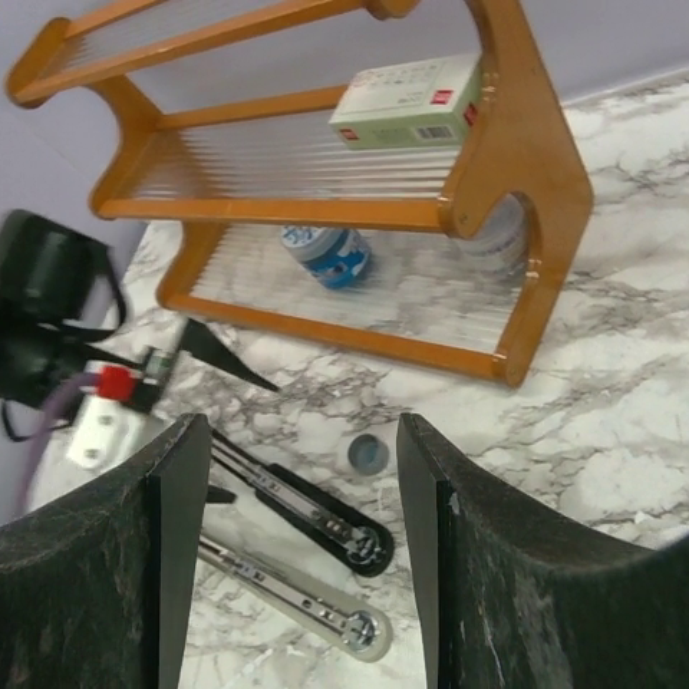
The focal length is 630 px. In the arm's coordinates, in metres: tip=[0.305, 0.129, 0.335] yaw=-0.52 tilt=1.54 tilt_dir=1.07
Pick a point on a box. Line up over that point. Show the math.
Box: pixel (406, 108)
Going straight down, the gripper lands at: (618, 660)
Error right in the picture ≈ -0.006 m
Error up in the picture ≈ 0.309 m
Picture right, in the arm's axes = (cos(yaw), sin(yaw)) = (cos(-0.52), sin(-0.52)) = (0.868, -0.497)
Picture up, in the arm's axes = (-sin(yaw), cos(yaw)) = (0.497, 0.868)
Move = error right · picture right + error up · picture up = -0.006 · (0.868, -0.497) + 0.309 · (0.497, 0.868) = (0.148, 0.271) m
New position = tip + move = (0.305, 0.129) + (0.148, 0.271) = (0.453, 0.400) m
Length of the move = √(0.148² + 0.271²) = 0.309 m
Lined up before moving (within 0.02 m)? 0.309 ≥ 0.02, so no
